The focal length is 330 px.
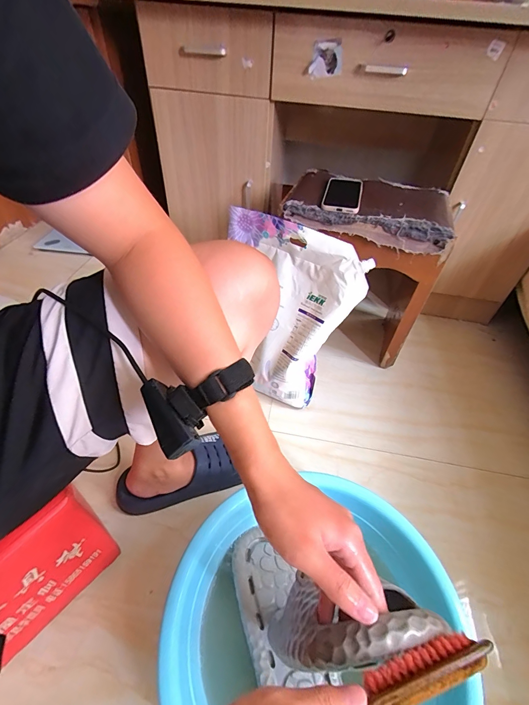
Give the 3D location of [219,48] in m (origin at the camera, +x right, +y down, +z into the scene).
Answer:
(-0.099, -0.670, 0.717)

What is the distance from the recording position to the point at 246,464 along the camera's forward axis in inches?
10.76

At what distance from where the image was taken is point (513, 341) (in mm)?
1056

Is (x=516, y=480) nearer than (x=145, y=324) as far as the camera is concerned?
No

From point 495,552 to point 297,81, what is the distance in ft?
3.63

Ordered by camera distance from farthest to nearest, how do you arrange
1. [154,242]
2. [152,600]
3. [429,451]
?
[429,451] → [152,600] → [154,242]

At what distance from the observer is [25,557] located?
398 mm

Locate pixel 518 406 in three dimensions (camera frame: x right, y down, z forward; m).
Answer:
(0.708, 0.149, 0.907)

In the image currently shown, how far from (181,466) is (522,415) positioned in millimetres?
905

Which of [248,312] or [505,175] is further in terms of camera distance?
[505,175]

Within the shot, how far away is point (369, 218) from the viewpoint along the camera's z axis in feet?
2.27

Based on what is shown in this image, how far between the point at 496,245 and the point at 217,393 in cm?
104.6

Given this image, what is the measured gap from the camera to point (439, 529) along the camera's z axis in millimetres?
669

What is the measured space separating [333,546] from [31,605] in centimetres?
47.4

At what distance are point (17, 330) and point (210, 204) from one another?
729 millimetres

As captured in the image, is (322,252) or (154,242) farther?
(322,252)

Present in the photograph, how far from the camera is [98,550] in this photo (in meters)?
0.52

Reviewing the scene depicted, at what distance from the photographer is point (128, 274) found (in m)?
0.29

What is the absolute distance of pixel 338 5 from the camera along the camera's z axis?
23.94 inches

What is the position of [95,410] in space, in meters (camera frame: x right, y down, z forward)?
(-0.188, 0.065, 0.363)

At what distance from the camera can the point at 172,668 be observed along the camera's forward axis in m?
0.39

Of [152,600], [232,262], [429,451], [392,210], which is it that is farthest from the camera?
[429,451]

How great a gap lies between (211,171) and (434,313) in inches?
35.12
